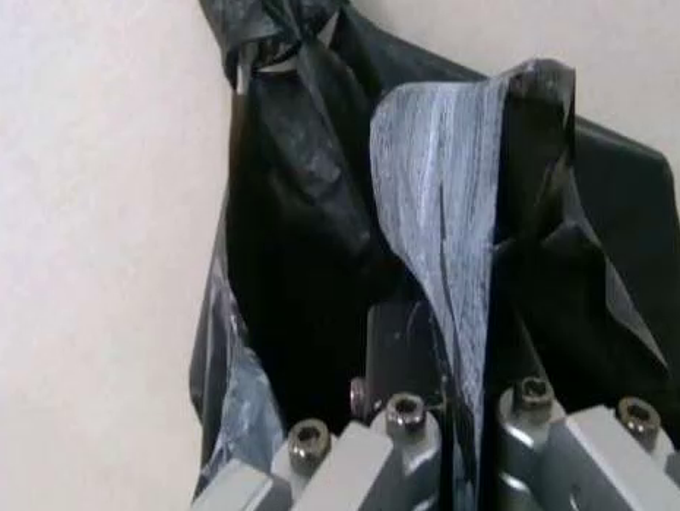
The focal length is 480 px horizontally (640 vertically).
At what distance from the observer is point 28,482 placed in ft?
1.322

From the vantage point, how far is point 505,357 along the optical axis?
0.103m

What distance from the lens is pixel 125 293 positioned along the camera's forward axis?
0.312m

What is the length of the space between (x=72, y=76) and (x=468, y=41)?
205 millimetres

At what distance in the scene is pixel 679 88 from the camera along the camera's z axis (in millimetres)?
215

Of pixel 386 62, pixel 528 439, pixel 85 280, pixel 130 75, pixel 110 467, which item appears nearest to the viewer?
pixel 528 439

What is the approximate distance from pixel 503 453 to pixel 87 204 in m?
0.276

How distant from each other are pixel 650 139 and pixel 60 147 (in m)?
0.315

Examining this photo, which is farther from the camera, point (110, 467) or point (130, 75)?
point (110, 467)

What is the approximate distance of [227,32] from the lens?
0.194 m

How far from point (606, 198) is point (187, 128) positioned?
218 mm

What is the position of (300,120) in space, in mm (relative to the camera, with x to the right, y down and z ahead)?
(-16, -43, 204)

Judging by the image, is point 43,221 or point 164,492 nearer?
point 43,221

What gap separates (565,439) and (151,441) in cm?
34.6

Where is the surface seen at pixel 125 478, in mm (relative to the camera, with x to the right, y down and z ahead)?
(-169, 132, 383)

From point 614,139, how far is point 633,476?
0.192 meters

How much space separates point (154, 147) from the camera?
27.1 centimetres

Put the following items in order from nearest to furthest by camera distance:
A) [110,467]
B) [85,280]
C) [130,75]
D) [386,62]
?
[386,62], [130,75], [85,280], [110,467]

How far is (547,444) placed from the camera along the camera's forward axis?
3.22 inches

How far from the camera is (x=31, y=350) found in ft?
1.131

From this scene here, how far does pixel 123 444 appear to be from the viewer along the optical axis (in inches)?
14.47

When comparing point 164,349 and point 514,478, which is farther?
point 164,349

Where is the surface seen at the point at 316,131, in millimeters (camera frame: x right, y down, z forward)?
(-9, -40, 206)
